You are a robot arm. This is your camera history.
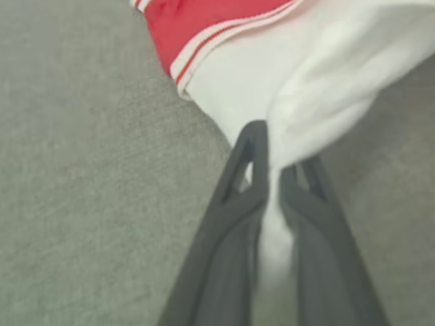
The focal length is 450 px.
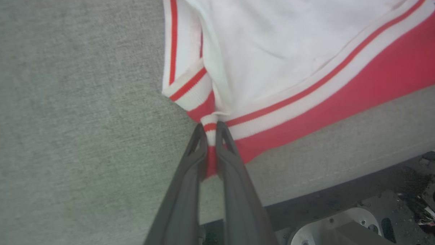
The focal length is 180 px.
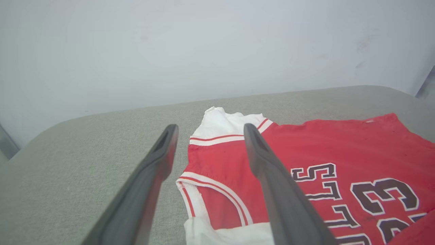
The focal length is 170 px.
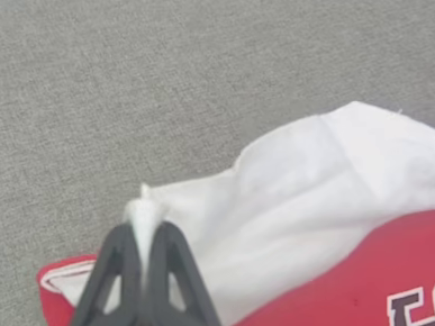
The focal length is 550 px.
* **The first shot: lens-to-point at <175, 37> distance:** 21.5 centimetres
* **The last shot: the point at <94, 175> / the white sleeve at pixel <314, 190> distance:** 15.2 centimetres
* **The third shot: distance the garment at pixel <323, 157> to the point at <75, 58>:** 71.1 centimetres
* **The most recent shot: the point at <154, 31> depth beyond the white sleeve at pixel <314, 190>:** 19.6 centimetres
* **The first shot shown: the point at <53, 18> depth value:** 27.6 centimetres
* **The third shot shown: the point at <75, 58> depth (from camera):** 51.1 centimetres
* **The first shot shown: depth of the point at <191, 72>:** 19.4 centimetres
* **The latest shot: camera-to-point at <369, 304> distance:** 25.5 centimetres
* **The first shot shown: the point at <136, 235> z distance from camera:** 16.6 centimetres
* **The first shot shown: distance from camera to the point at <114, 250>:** 16.7 centimetres
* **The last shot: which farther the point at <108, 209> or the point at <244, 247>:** the point at <108, 209>
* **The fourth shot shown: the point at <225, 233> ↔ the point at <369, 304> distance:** 14.5 centimetres
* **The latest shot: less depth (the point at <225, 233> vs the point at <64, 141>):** the point at <225, 233>
